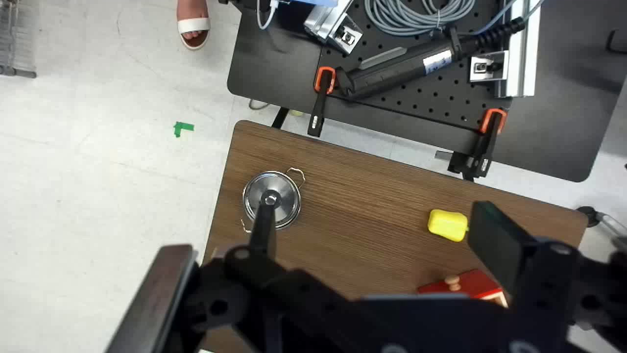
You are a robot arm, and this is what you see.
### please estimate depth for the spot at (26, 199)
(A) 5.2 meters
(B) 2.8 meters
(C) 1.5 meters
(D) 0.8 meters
(C)

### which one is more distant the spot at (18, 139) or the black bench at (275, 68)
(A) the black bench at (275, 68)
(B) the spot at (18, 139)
(B)

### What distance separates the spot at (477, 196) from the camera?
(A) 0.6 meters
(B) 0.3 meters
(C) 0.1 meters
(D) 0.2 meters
(A)

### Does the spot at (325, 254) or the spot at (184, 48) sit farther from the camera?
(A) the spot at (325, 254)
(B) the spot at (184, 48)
(B)

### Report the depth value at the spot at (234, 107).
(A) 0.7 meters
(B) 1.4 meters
(B)

